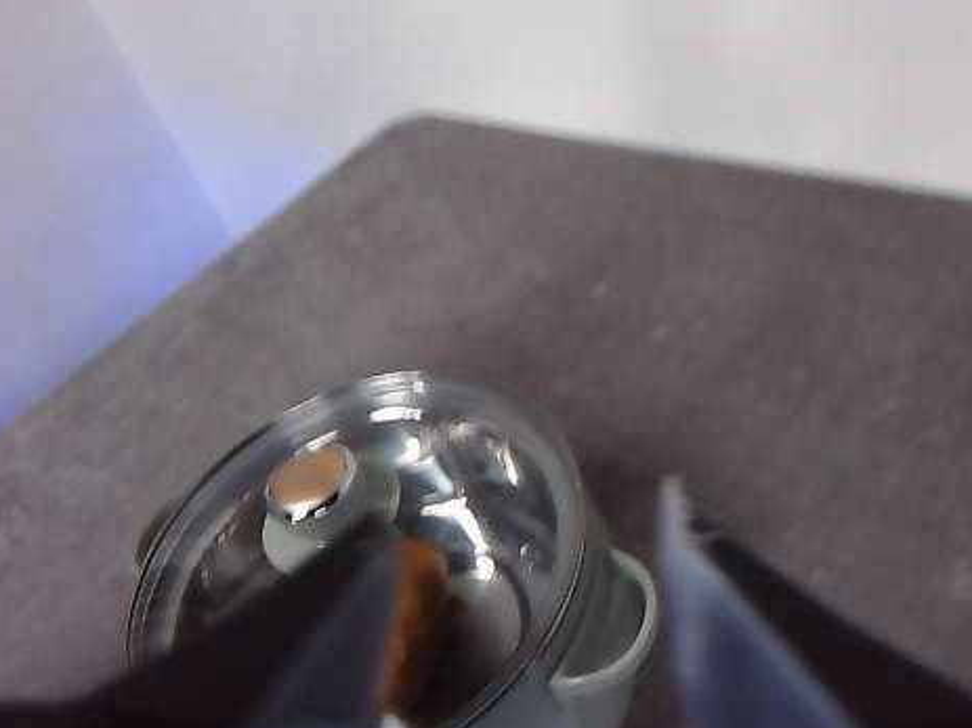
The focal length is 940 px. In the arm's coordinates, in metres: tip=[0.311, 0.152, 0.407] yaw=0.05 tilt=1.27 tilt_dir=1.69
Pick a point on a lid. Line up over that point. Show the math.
Lid: pixel (469, 473)
Spot straight below the gripper: below the image
Offset right in the image ≈ -0.100 m
Offset up in the image ≈ 0.297 m
Image right, in the arm's axes = (cos(yaw), sin(yaw)) = (cos(0.05), sin(0.05)) = (0.999, 0.050)
Image up, in the arm's axes = (-sin(yaw), cos(yaw)) = (-0.050, 0.999)
Move = offset right × image right + offset up × image up = -0.100 × (0.999, 0.050) + 0.297 × (-0.050, 0.999) = (-0.115, 0.292) m
Goal = tip + move = (0.311, 0.152) + (-0.115, 0.292) = (0.196, 0.444) m
Length of the move = √((-0.115)² + 0.292²) = 0.314 m
Lined up already (within 0.02 m)? 0.314 ≥ 0.02, so no
